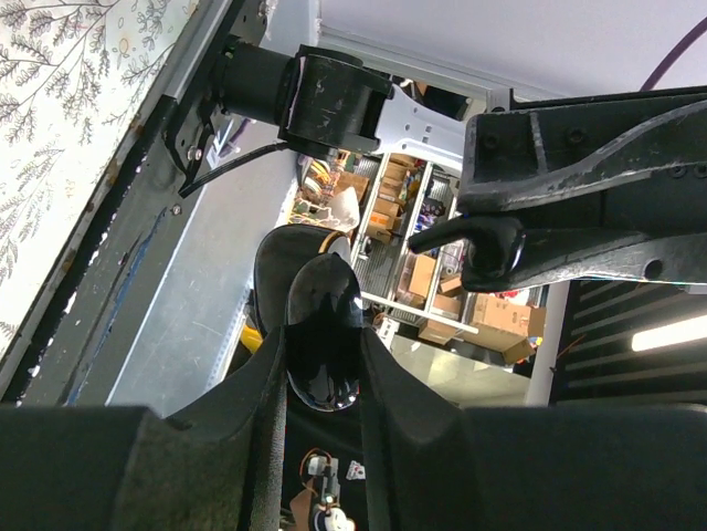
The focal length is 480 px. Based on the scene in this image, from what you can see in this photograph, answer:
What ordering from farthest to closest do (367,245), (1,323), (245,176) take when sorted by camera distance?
(367,245)
(245,176)
(1,323)

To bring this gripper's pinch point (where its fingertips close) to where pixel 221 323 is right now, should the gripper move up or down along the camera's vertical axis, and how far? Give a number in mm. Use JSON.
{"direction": "down", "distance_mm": 69}

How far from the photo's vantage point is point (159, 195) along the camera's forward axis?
393 millimetres

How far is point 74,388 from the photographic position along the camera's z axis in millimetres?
351

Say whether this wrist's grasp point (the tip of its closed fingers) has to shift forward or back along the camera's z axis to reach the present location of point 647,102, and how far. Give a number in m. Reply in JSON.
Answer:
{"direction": "forward", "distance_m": 0.029}

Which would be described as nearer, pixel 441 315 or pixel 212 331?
pixel 212 331

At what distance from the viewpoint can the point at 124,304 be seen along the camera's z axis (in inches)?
15.38

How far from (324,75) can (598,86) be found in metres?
0.521

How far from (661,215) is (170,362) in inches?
19.97

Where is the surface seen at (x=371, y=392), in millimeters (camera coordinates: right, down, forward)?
(4, 26, 99)

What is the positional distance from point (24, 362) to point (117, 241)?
0.106m

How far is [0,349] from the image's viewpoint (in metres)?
0.262

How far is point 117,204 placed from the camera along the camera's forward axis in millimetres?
338

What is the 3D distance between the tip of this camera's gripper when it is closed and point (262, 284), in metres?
0.026

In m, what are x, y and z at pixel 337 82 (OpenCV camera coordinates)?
(-0.014, -0.151, 0.394)

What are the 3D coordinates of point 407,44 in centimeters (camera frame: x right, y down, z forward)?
(8.4, -34.8, 75.5)

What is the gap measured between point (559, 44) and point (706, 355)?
2713 millimetres

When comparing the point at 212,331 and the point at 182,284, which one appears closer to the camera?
the point at 182,284

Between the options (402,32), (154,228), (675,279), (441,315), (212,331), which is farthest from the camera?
(441,315)

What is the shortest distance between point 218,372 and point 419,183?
12.624ft

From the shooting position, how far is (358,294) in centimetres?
13.8

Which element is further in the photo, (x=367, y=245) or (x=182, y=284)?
(x=367, y=245)

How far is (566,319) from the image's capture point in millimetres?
4115

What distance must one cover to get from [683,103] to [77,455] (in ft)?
0.694

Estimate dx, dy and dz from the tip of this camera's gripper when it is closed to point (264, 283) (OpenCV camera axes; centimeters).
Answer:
(-2.0, -1.4, 0.5)

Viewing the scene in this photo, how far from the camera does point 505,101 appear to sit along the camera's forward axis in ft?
0.647

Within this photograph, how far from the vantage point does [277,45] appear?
0.578m
